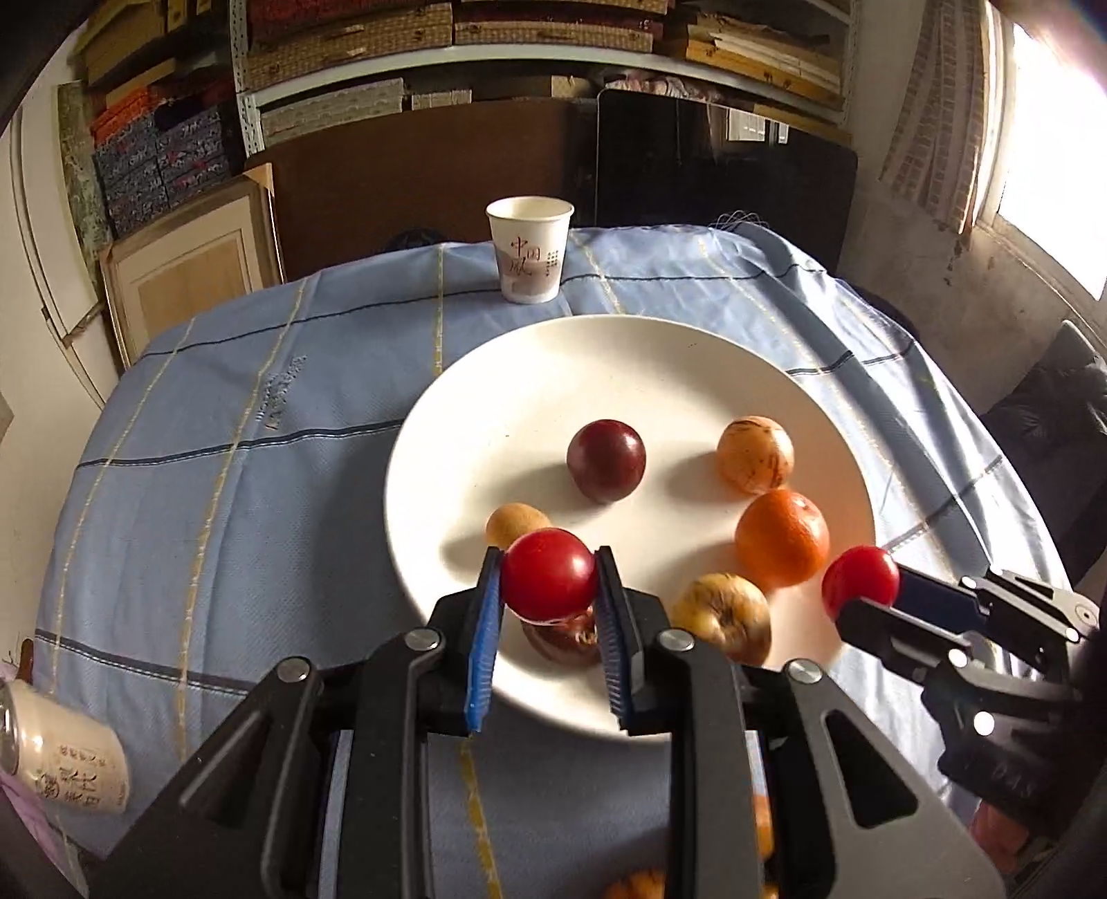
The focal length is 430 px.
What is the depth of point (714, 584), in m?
0.149
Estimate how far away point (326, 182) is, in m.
0.829
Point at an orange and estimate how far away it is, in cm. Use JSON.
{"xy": [782, 538], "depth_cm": 16.0}
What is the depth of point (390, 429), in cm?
25.8
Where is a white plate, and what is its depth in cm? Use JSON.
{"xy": [486, 438], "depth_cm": 23.8}
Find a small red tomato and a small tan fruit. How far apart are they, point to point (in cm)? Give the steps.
Small red tomato: pixel (547, 572), depth ≈ 10.7 cm
Small tan fruit: pixel (513, 519), depth ≈ 18.1 cm
Offset in the image plane ≈ 1.5 cm
Depth offset = 18.1 - 10.7 = 7.4 cm
Straight-line distance = sqrt(offset in the image plane^2 + depth offset^2) = sqrt(1.5^2 + 7.4^2) = 7.6 cm
